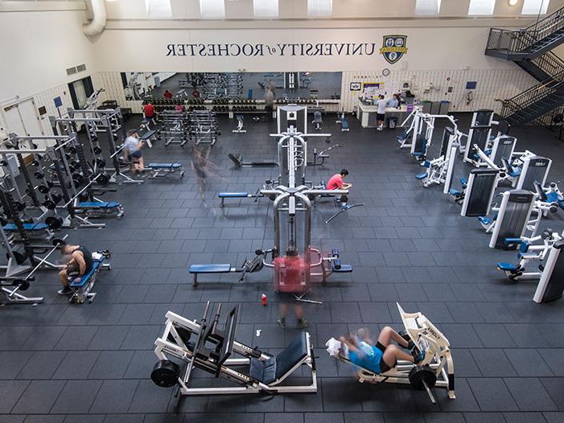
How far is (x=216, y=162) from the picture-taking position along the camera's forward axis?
1208cm

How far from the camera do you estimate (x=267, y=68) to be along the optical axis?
15.8 metres

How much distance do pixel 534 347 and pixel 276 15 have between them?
46.2 feet

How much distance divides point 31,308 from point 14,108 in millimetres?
7666

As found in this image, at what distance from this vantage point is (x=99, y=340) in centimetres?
577

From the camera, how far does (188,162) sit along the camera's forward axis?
40.1 feet

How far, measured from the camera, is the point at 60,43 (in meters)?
13.3

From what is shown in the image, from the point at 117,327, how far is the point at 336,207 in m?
5.49

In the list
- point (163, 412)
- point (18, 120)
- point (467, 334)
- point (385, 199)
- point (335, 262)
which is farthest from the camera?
point (18, 120)

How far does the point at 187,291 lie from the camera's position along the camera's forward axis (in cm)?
669

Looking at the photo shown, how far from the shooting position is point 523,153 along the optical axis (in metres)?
10.8

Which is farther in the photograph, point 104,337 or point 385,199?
point 385,199

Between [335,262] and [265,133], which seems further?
[265,133]

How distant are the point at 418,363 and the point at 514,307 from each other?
2.47 meters

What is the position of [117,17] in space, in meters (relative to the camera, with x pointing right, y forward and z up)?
(-6.52, 14.90, 7.69)

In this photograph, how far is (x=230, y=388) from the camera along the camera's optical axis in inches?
195

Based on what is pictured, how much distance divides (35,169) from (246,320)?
997cm

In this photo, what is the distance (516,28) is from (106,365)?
57.4 feet

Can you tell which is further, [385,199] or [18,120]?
[18,120]

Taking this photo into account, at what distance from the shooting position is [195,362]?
4685 mm

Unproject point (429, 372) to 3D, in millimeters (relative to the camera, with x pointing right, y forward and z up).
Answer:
(1795, 4703, -1963)

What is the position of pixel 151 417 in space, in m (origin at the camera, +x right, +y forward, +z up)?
(-1.58, 4.69, -2.49)

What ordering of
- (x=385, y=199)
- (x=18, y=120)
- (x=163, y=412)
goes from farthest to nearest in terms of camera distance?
(x=18, y=120), (x=385, y=199), (x=163, y=412)
